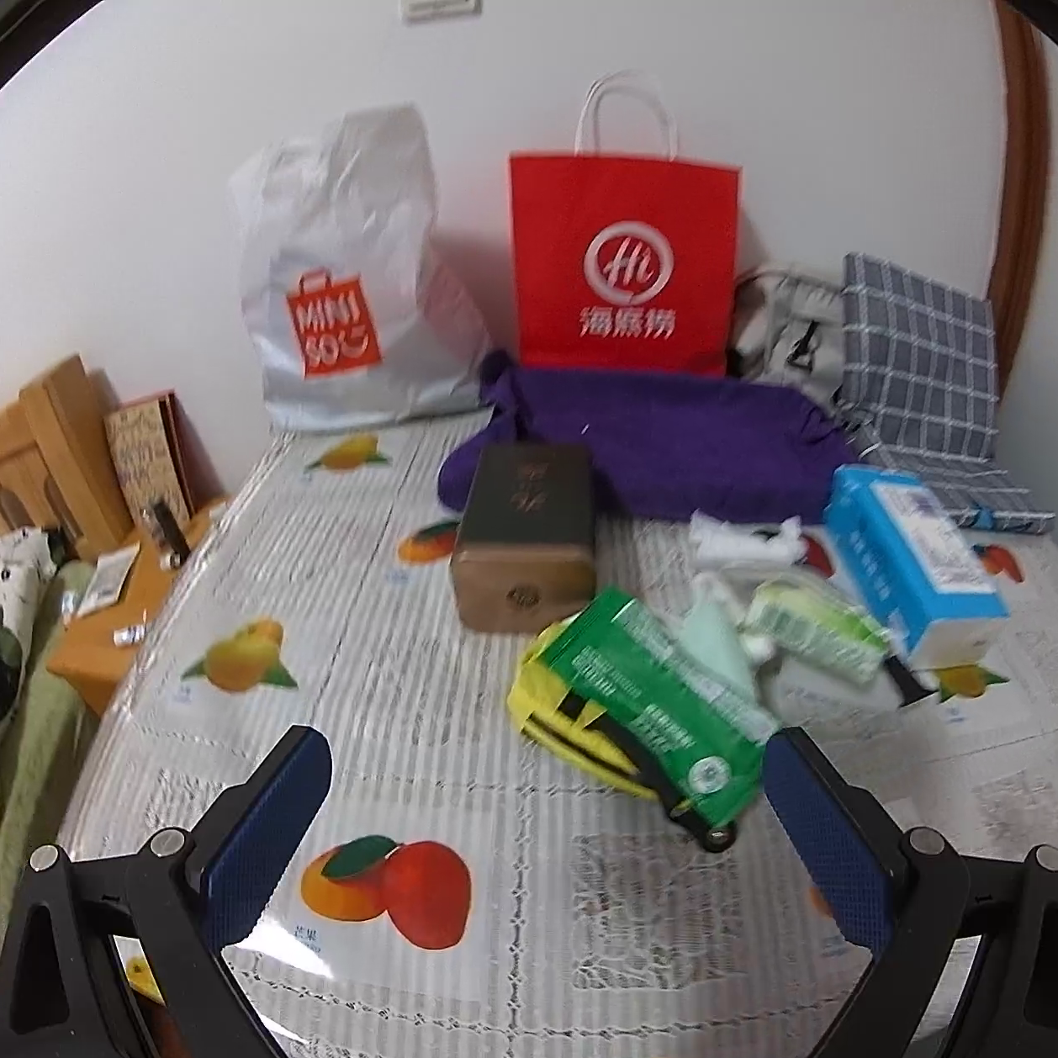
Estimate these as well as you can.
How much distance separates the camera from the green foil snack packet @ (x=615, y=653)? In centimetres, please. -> About 25.1 centimetres.
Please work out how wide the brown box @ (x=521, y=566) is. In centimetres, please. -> About 7.5 centimetres.
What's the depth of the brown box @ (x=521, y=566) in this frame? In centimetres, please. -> About 27.6 centimetres.
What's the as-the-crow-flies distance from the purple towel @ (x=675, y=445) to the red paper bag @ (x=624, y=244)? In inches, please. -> About 8.3 inches.
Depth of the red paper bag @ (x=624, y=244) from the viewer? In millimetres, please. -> About 423 millimetres.
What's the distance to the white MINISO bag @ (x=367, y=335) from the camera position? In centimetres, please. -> About 40.9 centimetres.
